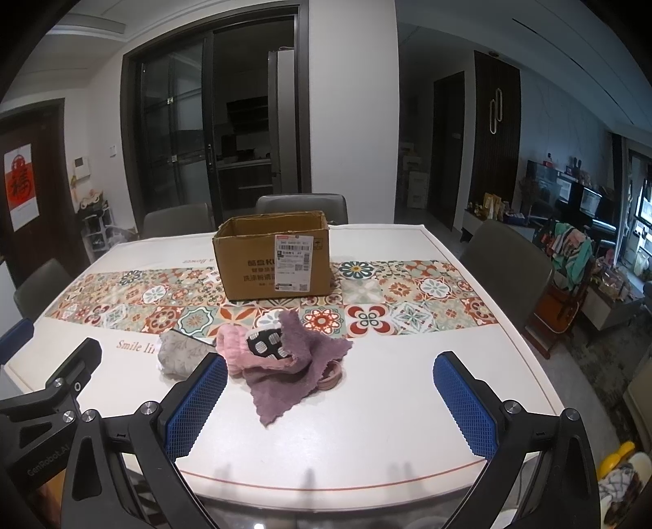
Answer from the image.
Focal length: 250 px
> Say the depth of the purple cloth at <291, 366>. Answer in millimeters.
316
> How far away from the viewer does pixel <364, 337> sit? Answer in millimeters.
435
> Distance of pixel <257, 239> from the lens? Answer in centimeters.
45.4
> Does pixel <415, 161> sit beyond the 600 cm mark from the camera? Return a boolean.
False
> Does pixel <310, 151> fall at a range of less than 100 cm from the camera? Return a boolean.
False
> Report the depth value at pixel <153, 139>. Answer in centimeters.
139.1
